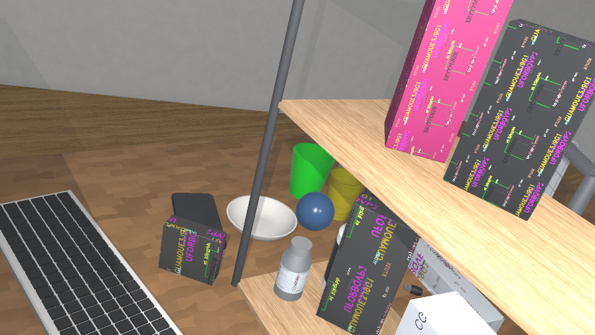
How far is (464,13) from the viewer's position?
483mm

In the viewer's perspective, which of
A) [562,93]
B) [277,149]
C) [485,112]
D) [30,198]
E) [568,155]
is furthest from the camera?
[277,149]

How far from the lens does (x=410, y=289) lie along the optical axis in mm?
809

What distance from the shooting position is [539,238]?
0.46m

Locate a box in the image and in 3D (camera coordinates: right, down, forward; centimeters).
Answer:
(191, 249), at (-14.7, 11.4, 70.5)

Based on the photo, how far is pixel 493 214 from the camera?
1.564ft

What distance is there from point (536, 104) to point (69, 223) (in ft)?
2.09

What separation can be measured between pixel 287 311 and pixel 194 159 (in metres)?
0.43

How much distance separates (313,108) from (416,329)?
0.901 feet

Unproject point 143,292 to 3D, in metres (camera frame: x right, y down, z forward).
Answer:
(-0.201, 0.162, 0.664)

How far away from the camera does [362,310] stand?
0.68 m

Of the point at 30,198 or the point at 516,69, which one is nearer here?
the point at 516,69

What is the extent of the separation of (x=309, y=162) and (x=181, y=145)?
29.7 cm

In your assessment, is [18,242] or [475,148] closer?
[475,148]

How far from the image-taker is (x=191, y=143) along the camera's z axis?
107.9cm

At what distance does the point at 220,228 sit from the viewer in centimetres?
83.3

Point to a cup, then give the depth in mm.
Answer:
[308, 171], 942 mm

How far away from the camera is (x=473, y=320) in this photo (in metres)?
0.48

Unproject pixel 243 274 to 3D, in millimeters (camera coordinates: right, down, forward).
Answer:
(-81, 160, 763)
